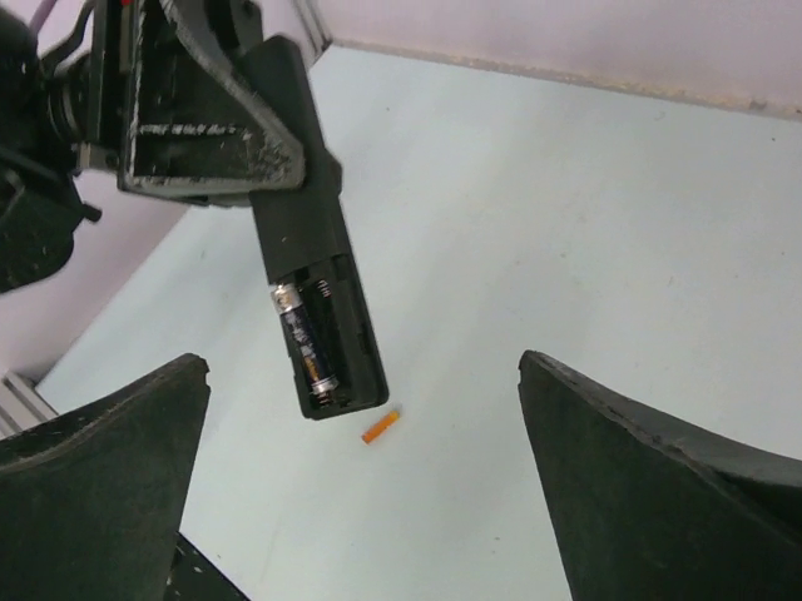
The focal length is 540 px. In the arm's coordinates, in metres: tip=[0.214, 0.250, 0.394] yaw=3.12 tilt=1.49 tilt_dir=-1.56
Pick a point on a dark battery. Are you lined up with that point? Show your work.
Dark battery: at (321, 376)
Spot straight below the gripper: (519, 564)
Error right in the image ≈ -0.029 m
Error up in the image ≈ 0.018 m
Image right, in the arm's axes = (cos(yaw), sin(yaw)) = (cos(3.12), sin(3.12)) = (-1.000, 0.022)
Image up, in the arm's axes = (-sin(yaw), cos(yaw)) = (-0.022, -1.000)
Move = error right × image right + error up × image up = -0.029 × (-1.000, 0.022) + 0.018 × (-0.022, -1.000) = (0.029, -0.019) m
New position = tip + move = (0.214, 0.250) + (0.029, -0.019) = (0.243, 0.231) m
Distance to move = √(0.029² + (-0.019)²) = 0.035 m
Lined up (within 0.02 m)? 0.035 ≥ 0.02, so no
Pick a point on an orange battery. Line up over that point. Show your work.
Orange battery: at (391, 418)
Spot straight below the gripper: (519, 564)
Error right in the image ≈ -0.104 m
Error up in the image ≈ 0.137 m
Image right, in the arm's axes = (cos(yaw), sin(yaw)) = (cos(3.12), sin(3.12)) = (-1.000, 0.022)
Image up, in the arm's axes = (-sin(yaw), cos(yaw)) = (-0.022, -1.000)
Move = error right × image right + error up × image up = -0.104 × (-1.000, 0.022) + 0.137 × (-0.022, -1.000) = (0.101, -0.139) m
New position = tip + move = (0.214, 0.250) + (0.101, -0.139) = (0.315, 0.111) m
Distance to move = √(0.101² + (-0.139)²) = 0.172 m
Lined up to begin with (within 0.02 m)? 0.172 ≥ 0.02, so no
